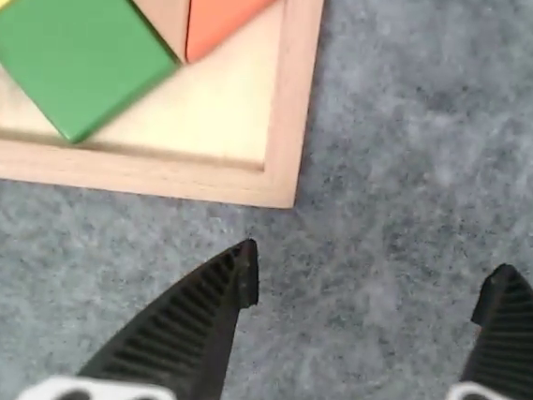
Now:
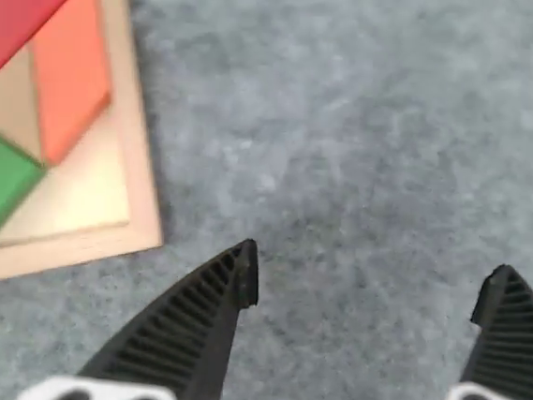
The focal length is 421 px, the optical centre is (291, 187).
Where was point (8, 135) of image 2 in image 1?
[147, 5]
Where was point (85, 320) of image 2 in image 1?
[180, 259]
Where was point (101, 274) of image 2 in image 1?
[210, 214]
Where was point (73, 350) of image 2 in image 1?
[159, 287]
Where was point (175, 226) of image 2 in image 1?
[309, 185]
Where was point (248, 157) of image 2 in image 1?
[423, 128]
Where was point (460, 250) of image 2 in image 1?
out of view
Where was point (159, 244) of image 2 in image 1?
[289, 206]
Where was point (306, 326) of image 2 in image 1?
[413, 345]
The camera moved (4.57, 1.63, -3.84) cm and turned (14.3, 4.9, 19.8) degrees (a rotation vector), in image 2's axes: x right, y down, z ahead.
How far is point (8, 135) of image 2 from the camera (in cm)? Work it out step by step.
Match in image 1: (147, 5)
Lens distortion: small
With the camera's turn undone = (147, 5) rotated by (-14.3, -4.9, -19.8) degrees = (81, 176)
Disparity in x = 81 - 8 = 73 px
Pixels from centre = 81 - 291 = -210 px
Depth = (focal length * move right - pixels from centre * move ahead) / disparity = (421 * 4.57 - (-210) * (-3.84)) / 73 = (1923.97 - 806.4) / 73 = 1117.57 / 73 = 15.3 cm
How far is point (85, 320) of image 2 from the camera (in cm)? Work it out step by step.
Match in image 1: (180, 259)
Lens distortion: small
With the camera's turn undone = (180, 259) rotated by (-14.3, -4.9, -19.8) degrees = (183, 421)
Disparity in y = 421 - 320 = 101 px
Pixels from centre = 421 - 187 = 234 px
Depth = (focal length * move down - pixels from centre * move ahead) / disparity = (421 * 1.63 - 234 * (-3.84)) / 101 = (686.23 - (-898.56)) / 101 = 1584.79 / 101 = 15.7 cm
